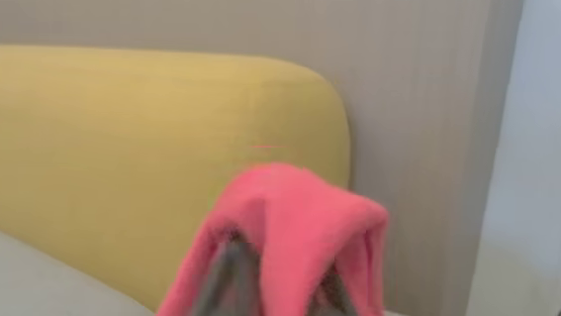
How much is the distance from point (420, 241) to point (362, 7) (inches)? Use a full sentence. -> The Euclidean distance from point (420, 241) to point (362, 7) measures 15.8 inches.
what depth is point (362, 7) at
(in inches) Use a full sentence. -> Looking through the camera, point (362, 7) is about 32.4 inches away.
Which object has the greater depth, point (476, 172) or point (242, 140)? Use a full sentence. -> As for point (476, 172) and point (242, 140), the farther away is point (476, 172).
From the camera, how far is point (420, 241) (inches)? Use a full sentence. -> The camera is separated from point (420, 241) by 32.1 inches.
